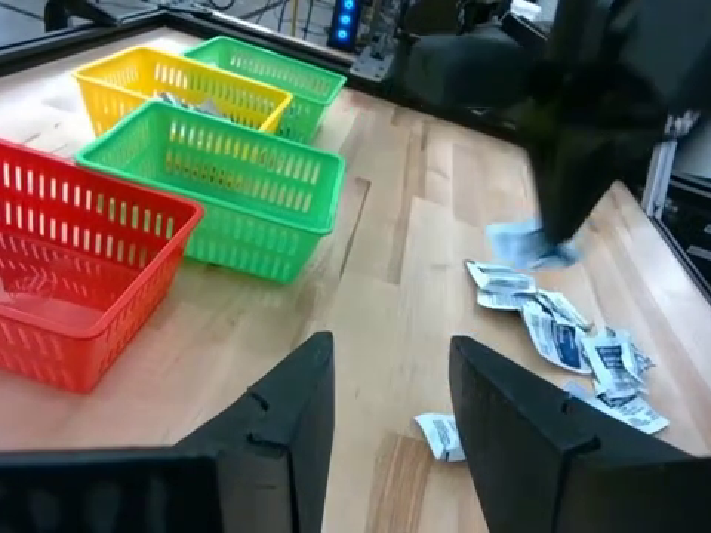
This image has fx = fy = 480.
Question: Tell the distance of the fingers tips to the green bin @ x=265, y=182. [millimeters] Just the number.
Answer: 308

